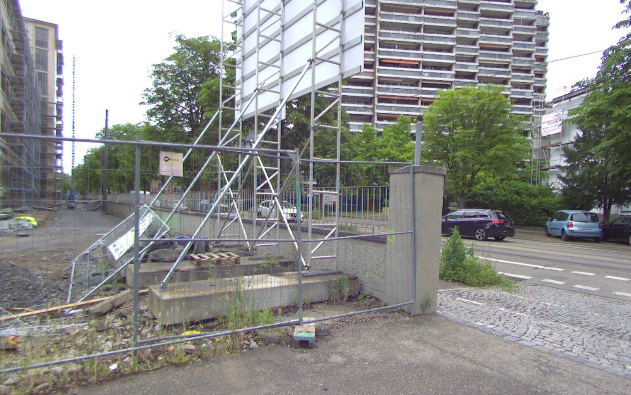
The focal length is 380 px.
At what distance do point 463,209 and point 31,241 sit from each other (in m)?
30.1

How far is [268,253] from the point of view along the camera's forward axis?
7.71 meters

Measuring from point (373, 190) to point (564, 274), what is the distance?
287 inches

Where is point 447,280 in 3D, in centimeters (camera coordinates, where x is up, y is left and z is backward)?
(-169, -278, -808)

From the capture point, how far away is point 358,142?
52797mm

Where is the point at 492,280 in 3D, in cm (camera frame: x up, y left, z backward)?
(-174, -388, -843)

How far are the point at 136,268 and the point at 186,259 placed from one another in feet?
3.33

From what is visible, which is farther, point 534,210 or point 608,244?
point 534,210

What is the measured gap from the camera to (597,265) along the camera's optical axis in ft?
35.8

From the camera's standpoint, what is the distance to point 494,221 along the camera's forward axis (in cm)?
1809

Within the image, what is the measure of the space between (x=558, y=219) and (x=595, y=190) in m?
5.76

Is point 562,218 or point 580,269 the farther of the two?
point 562,218

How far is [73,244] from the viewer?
36.8ft

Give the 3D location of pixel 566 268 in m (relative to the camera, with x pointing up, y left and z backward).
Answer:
(-1.83, -6.73, -10.37)

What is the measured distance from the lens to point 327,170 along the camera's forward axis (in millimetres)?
43665

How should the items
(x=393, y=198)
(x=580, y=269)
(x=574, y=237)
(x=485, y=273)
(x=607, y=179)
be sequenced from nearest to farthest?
(x=393, y=198), (x=485, y=273), (x=580, y=269), (x=574, y=237), (x=607, y=179)

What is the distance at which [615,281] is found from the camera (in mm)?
8884

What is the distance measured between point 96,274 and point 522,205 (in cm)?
2963

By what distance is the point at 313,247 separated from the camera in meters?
7.14

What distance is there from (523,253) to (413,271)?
372 inches

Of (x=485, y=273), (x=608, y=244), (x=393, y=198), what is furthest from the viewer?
(x=608, y=244)

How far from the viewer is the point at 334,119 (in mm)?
6211
